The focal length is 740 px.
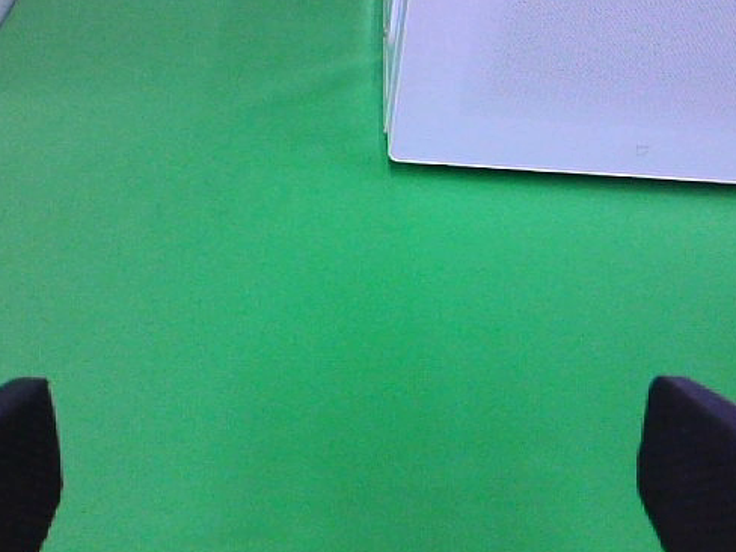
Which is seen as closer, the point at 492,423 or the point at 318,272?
the point at 492,423

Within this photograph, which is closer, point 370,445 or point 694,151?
point 370,445

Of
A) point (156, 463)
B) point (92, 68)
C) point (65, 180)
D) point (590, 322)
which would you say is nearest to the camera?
point (156, 463)

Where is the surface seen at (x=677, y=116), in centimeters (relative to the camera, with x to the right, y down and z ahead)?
(18.9, -9.7, 45.7)

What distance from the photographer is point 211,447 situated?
0.37 m

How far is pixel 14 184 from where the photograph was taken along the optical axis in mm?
478

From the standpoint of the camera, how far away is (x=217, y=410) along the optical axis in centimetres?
38.5

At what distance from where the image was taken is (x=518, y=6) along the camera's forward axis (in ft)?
1.33

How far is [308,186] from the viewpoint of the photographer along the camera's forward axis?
485 mm

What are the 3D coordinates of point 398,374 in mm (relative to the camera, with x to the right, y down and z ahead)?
(17, 53, 402)

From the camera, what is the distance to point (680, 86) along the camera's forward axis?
0.44m

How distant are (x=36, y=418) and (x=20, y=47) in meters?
0.54

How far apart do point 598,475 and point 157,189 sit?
1.020 ft

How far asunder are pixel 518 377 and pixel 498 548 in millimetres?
90

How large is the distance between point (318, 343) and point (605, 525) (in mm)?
168

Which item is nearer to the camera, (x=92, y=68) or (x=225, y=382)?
(x=225, y=382)

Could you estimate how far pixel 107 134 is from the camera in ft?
1.67

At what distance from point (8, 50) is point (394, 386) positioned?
407 millimetres

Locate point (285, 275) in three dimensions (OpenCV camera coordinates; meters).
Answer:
(-0.049, 0.000, 0.440)

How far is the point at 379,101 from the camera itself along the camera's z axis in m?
0.54

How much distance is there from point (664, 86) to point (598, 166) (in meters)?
0.07

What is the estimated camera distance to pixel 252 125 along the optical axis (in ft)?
1.71

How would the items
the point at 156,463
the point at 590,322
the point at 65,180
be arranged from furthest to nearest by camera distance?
the point at 65,180 → the point at 590,322 → the point at 156,463
